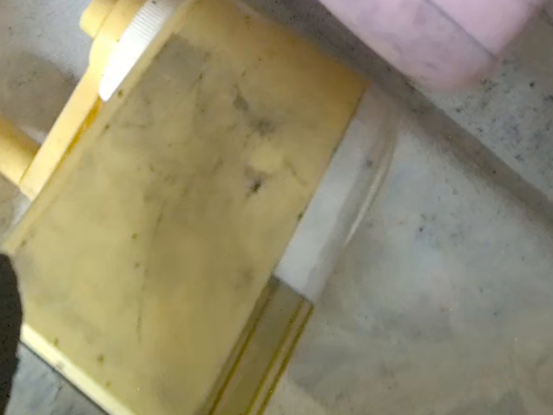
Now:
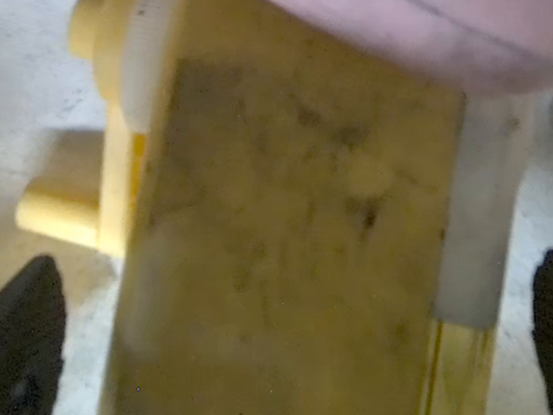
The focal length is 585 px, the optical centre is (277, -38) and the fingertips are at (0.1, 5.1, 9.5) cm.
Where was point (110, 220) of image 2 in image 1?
[45, 160]
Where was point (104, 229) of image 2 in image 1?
[35, 168]
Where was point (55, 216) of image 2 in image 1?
out of view
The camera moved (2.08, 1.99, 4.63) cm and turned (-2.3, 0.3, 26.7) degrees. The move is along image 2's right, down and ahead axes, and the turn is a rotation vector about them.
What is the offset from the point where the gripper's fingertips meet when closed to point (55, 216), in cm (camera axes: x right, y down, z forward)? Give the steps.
Same point in image 1: out of view, so can't triangulate
Depth by eye ≈ 13.8 cm
Right of the camera ≈ -5.3 cm
Down from the camera ≈ 5.6 cm
From the fingertips = (right, down, depth) − fingertips = (-5.3, 5.6, 13.8) − (0.1, 5.1, 9.5) = (-5.4, 0.5, 4.3) cm
Between the fingers? no
